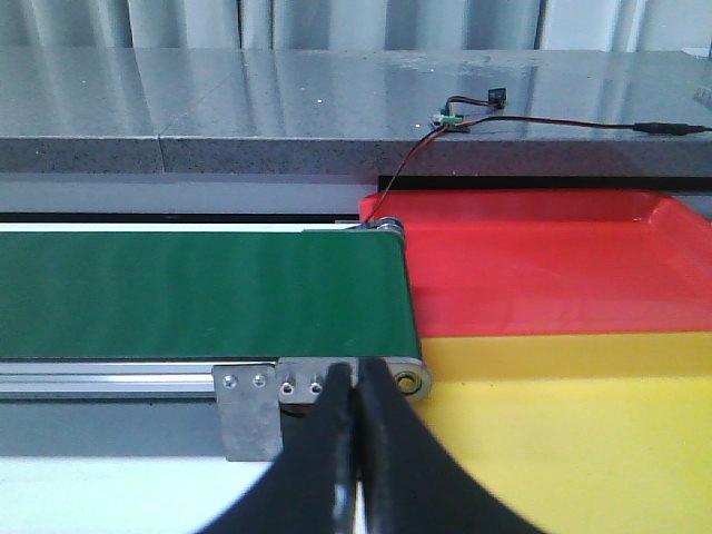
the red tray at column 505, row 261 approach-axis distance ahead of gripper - 38.0 cm
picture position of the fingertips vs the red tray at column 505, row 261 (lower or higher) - lower
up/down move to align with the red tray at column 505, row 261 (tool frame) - down: 11.5 cm
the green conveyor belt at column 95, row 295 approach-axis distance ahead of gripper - 21.0 cm
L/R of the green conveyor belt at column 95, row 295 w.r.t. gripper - left
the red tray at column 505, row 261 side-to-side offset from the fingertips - right: 13.7 cm
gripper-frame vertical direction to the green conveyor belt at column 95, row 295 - down
